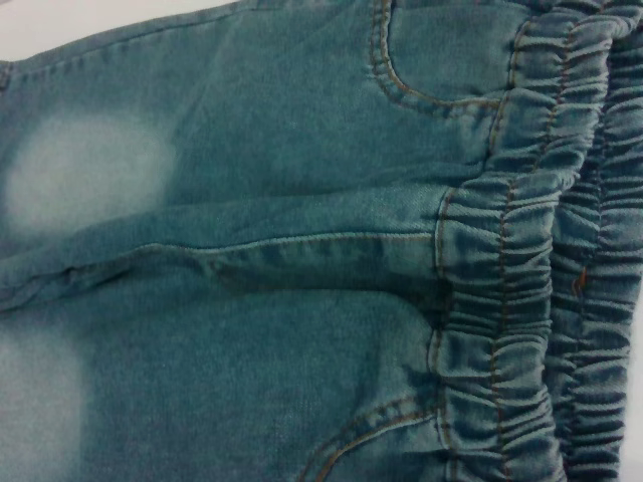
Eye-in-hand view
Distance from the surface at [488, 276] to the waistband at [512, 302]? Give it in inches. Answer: 0.5 in
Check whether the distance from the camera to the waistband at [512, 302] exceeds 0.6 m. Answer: no
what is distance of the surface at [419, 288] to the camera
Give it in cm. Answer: 25.5 cm
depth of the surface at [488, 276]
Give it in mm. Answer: 234 mm
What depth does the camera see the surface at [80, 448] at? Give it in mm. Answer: 327 mm
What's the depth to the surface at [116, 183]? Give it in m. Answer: 0.394 m
